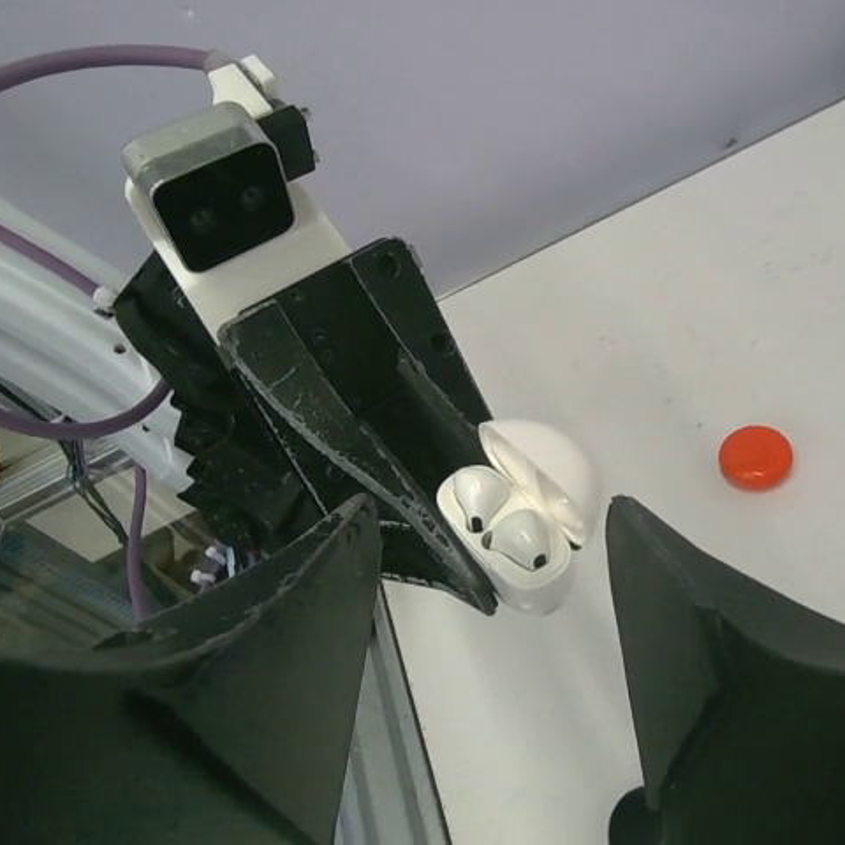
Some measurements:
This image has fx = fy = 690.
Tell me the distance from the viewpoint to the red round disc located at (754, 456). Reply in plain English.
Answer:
The red round disc located at (754, 456) is at a depth of 47.2 centimeters.
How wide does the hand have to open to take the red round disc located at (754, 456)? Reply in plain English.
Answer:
The breadth of the red round disc located at (754, 456) is about 4.8 centimeters.
